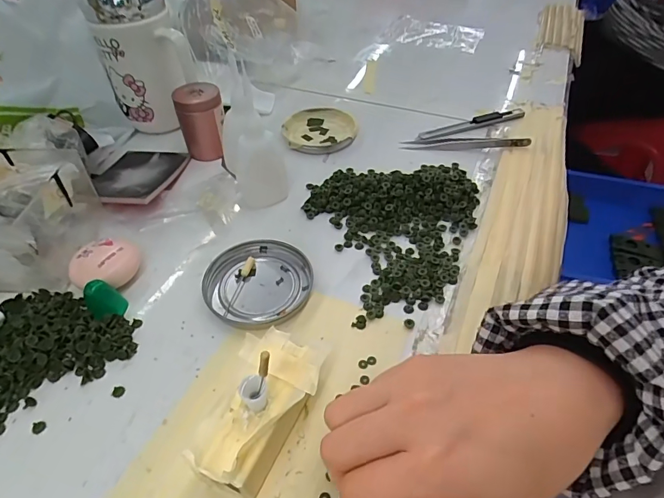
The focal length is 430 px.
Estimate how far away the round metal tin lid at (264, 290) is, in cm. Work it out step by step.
Edge pixels: (201, 284), (313, 284)
Physical size across the line of sight ≈ 8.3 cm
Size in the image = 313 - 201 = 112 px
Depth = focal length * physical size / size in the image = 430 * 8.3 / 112 = 31.9 cm
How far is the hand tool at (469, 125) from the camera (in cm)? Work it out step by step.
Edge pixels: (415, 139), (524, 111)
Physical size across the line of sight ≈ 12.3 cm
Size in the image = sqrt((524 - 415)^2 + (139 - 111)^2) = 113 px
Depth = focal length * physical size / size in the image = 430 * 12.3 / 113 = 46.8 cm
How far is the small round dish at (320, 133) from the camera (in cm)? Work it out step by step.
Edge pixels: (281, 130), (357, 130)
Physical size across the line of sight ≈ 8.3 cm
Size in the image = 357 - 281 = 76 px
Depth = focal length * physical size / size in the image = 430 * 8.3 / 76 = 47.0 cm
